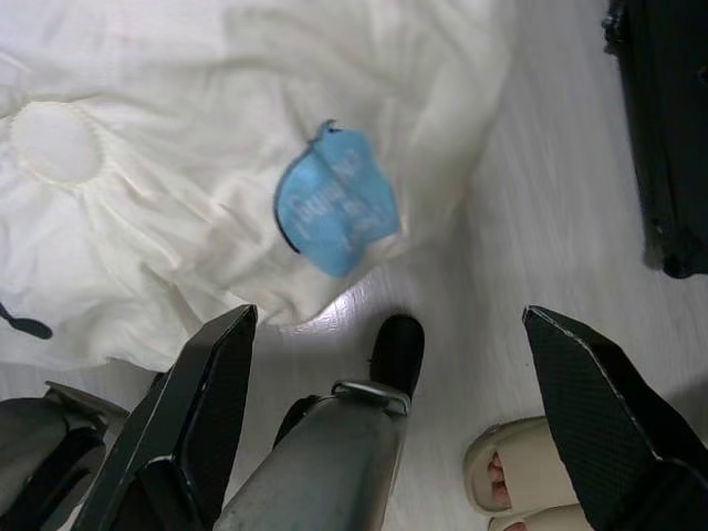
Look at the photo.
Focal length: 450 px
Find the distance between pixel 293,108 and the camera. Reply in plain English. I'd say 8.1 inches.
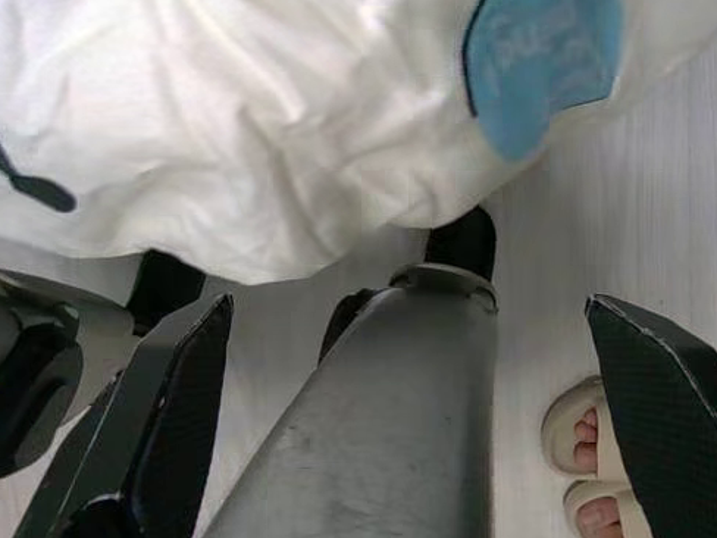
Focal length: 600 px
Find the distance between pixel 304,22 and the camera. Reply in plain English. I'd say 5.7 inches.
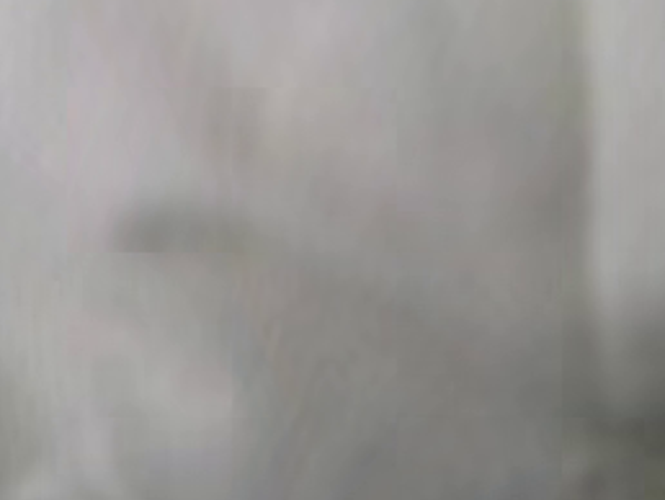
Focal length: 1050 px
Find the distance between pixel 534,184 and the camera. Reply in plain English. I'd say 3.0 inches.
